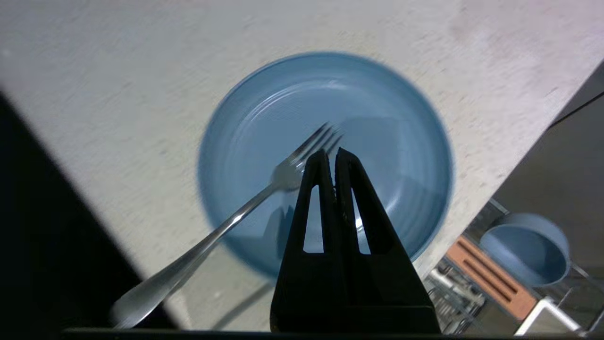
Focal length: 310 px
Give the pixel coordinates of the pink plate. No pink plate in view, so I can't say.
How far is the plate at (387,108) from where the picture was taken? about 26.4 cm
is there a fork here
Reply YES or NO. YES
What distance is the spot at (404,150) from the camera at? about 25.6 cm
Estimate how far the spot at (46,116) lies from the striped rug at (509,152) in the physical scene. I don't see any striped rug in this image.
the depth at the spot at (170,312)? about 24.4 cm
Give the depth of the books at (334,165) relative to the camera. I don't see the books anywhere in the frame.
